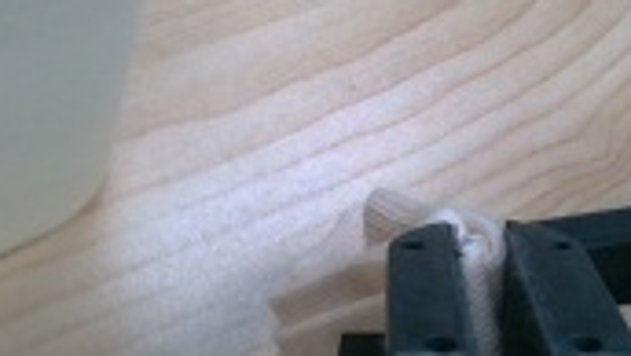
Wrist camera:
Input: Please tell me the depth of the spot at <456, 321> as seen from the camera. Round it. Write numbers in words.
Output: eight centimetres
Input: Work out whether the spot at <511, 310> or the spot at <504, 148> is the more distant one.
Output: the spot at <504, 148>
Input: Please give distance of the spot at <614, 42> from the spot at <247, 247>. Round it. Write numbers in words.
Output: fourteen centimetres
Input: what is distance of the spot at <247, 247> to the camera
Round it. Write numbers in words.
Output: seventeen centimetres
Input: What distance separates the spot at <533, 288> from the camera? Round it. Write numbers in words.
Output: nine centimetres
